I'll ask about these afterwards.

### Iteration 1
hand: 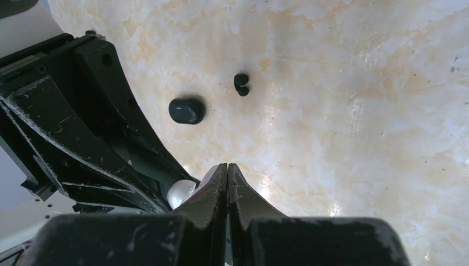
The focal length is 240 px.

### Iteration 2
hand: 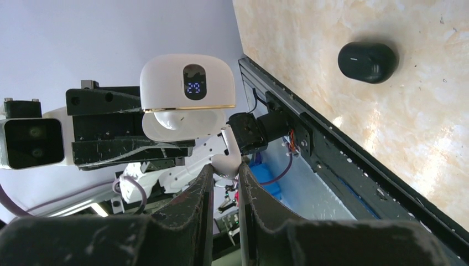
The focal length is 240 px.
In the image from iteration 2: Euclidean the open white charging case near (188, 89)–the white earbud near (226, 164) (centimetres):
5
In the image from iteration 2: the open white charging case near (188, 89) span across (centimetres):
5
